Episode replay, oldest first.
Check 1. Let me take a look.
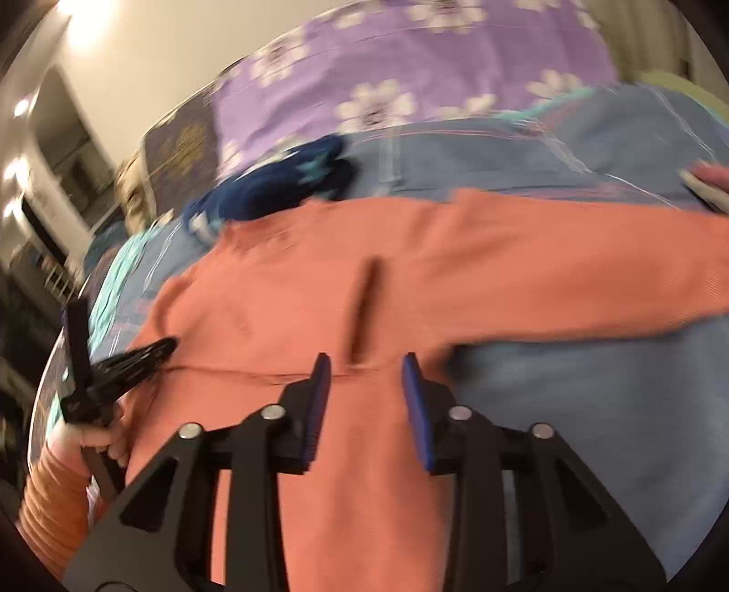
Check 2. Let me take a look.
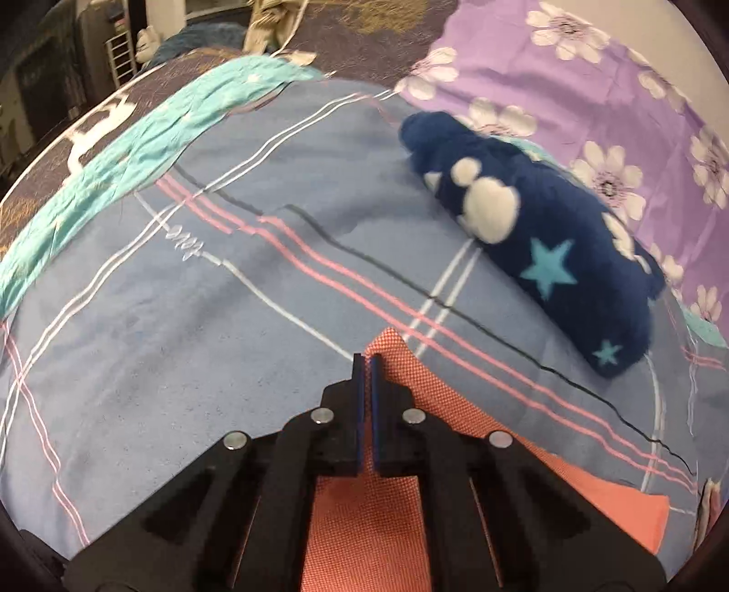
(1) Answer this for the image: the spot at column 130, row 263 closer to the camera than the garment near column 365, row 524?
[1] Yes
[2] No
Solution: 2
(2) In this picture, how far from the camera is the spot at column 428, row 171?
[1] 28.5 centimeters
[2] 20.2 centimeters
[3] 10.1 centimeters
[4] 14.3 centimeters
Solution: 1
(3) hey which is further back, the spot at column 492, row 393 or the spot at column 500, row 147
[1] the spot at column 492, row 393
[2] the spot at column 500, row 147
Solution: 2
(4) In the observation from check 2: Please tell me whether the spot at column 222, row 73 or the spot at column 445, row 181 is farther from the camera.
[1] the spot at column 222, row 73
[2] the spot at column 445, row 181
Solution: 1
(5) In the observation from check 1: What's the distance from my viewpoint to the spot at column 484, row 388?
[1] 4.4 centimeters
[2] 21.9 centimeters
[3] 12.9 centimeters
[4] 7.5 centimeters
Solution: 3
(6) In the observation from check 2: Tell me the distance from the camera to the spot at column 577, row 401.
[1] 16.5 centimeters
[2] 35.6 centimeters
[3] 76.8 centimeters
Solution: 1
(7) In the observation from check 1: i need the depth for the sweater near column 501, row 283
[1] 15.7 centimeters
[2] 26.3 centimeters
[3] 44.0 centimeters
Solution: 1
